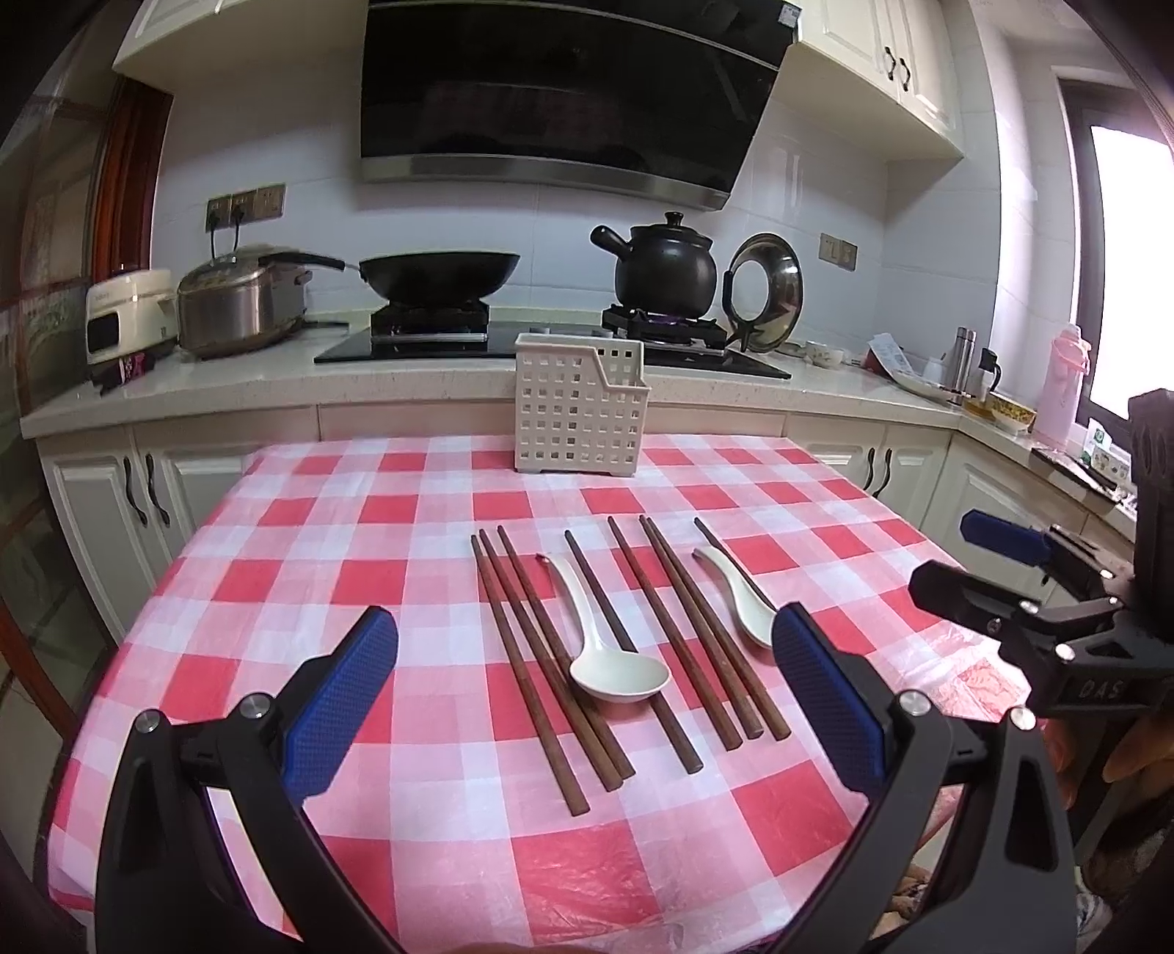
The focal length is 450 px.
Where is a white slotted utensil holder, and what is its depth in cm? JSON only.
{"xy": [580, 392], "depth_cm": 47.5}
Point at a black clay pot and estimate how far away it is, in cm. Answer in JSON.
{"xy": [666, 273], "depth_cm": 78.1}
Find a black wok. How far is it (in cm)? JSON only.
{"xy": [425, 279], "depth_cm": 66.3}
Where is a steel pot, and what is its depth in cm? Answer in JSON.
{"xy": [242, 299], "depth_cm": 60.5}
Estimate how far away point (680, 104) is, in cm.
73.6
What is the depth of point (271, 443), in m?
0.54
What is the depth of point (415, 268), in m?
0.64
